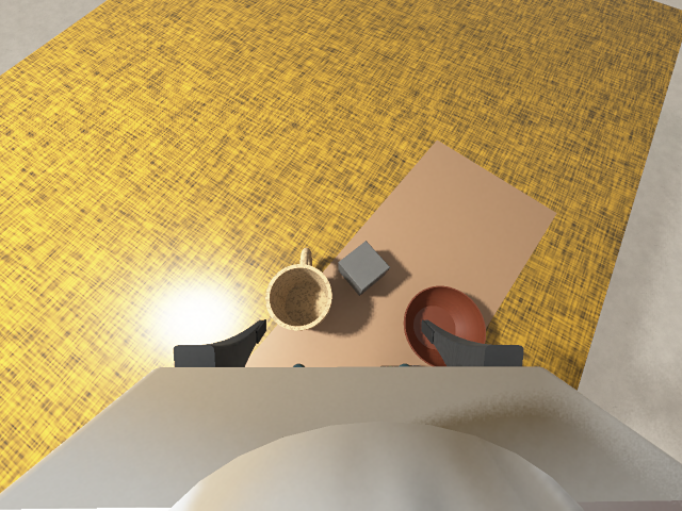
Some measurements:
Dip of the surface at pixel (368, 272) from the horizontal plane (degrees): 0
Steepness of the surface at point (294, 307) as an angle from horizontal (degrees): 0
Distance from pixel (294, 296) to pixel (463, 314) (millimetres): 223
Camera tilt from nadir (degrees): 18
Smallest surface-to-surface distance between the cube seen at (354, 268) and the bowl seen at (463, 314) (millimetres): 45
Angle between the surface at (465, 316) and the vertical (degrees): 34
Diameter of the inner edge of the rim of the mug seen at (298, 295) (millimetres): 65
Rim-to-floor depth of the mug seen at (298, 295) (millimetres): 65
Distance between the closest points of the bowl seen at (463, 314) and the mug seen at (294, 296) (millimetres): 89
